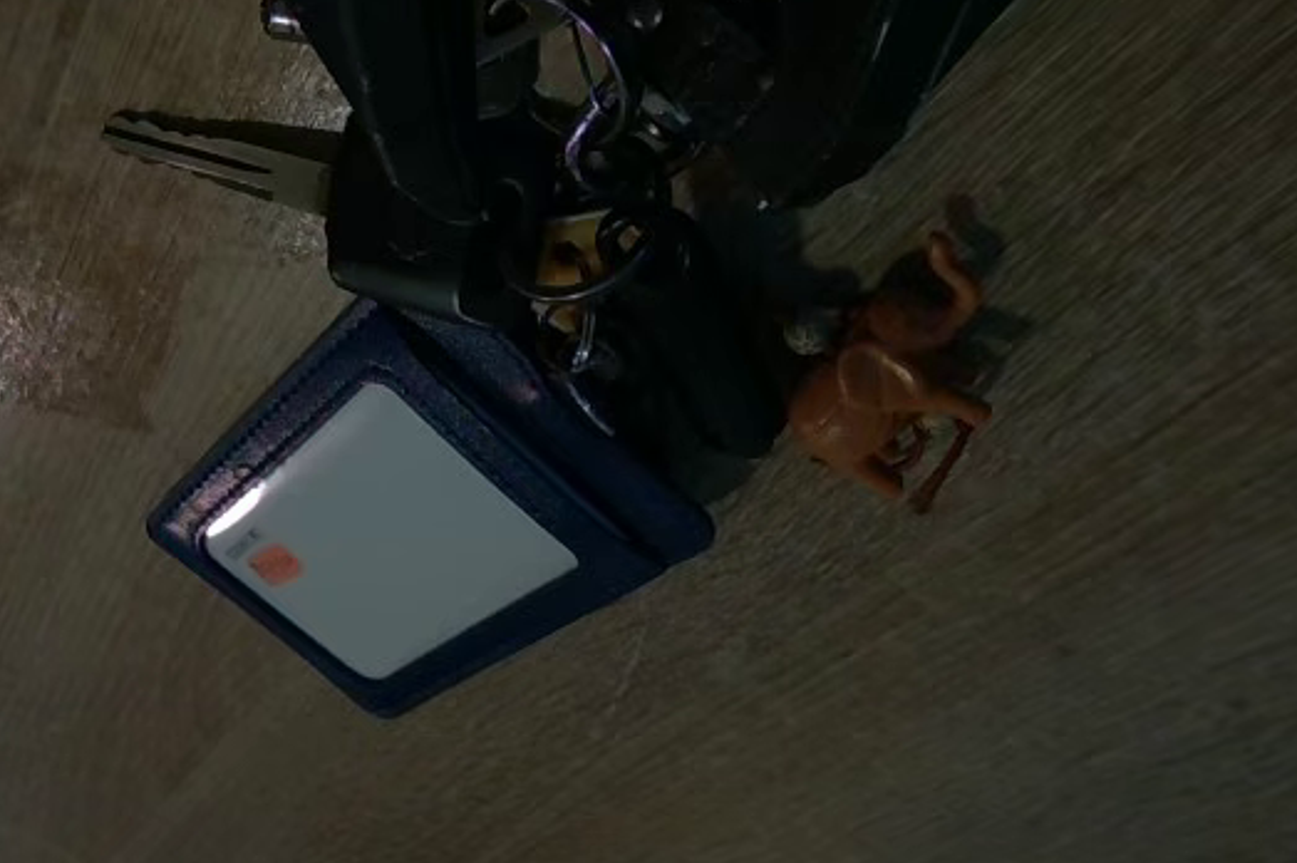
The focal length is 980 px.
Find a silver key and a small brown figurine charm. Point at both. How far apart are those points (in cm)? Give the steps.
Silver key: at (274, 162), depth ≈ 14.6 cm
Small brown figurine charm: at (864, 400), depth ≈ 13.7 cm
Difference in the image plane ≈ 9.2 cm
Depth difference = 14.6 - 13.7 = 0.9 cm
Straight-line distance = √(difference in the image plane² + depth difference²) = √(9.2² + 0.9²) = 9.2 cm
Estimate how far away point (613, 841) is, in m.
0.24
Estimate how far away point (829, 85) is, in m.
0.08
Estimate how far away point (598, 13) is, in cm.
12.2
